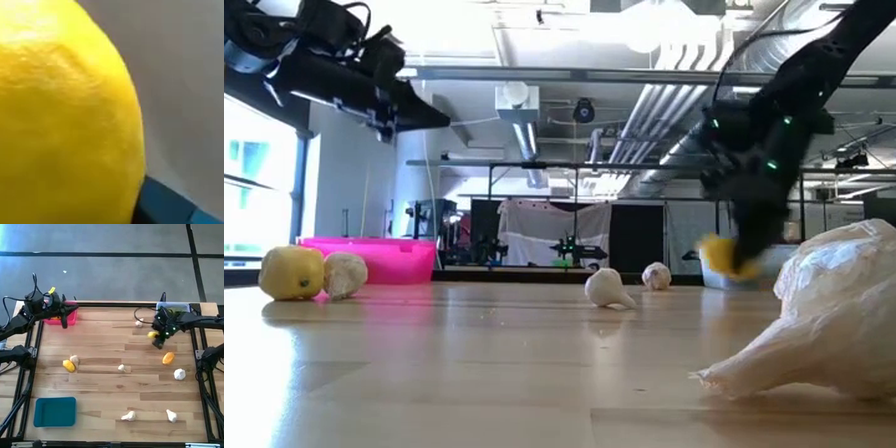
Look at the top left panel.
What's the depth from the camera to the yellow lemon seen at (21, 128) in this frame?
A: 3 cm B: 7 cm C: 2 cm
B
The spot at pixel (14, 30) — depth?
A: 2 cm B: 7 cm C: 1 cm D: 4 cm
B
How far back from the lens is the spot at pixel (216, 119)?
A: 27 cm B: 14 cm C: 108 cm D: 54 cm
B
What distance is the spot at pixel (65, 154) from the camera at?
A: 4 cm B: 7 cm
B
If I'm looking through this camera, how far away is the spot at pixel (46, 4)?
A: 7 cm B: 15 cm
A
